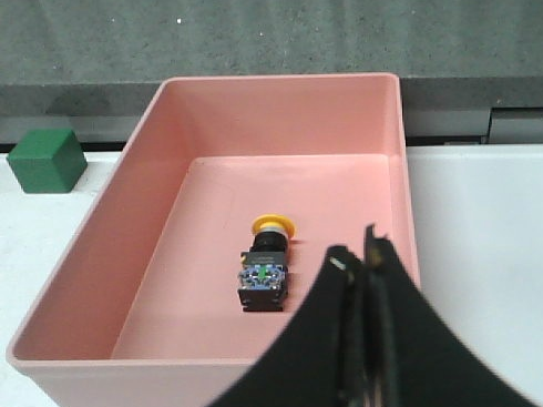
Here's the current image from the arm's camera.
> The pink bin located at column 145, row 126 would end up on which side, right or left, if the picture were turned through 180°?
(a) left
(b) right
(b)
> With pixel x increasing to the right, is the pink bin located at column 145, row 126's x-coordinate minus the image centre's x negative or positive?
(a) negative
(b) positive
(a)
